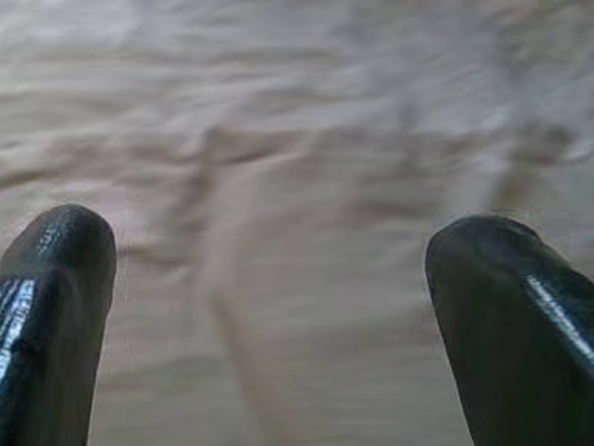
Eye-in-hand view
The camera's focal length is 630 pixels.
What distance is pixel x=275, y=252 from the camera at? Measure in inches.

13.4 in

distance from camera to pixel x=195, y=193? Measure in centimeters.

36.1 cm

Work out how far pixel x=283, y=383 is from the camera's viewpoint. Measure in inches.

11.3 in

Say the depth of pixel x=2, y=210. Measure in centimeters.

32.6 cm

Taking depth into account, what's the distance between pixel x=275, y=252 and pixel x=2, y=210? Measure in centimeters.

15.1 cm

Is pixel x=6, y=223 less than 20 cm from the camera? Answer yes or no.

no

